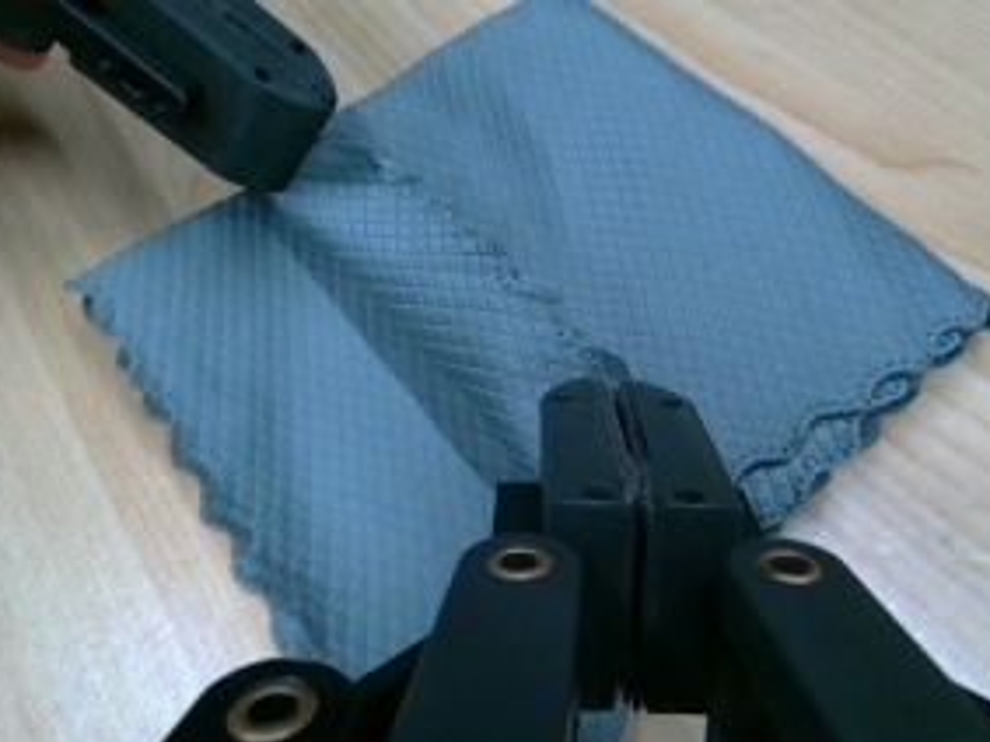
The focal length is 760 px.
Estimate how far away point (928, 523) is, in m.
0.12
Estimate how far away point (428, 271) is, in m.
0.12
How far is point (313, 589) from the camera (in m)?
0.10
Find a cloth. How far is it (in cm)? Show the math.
Location: (701, 229)
Edge pixels: (224, 529), (810, 159)
Size in pixels = √((810 - 224)² + (529 - 159)²) = 693 px
Actual size ≈ 12.5 cm
Distance = focal length · actual size / size in pixels = 760 · 12.5 / 693 = 13.7 cm
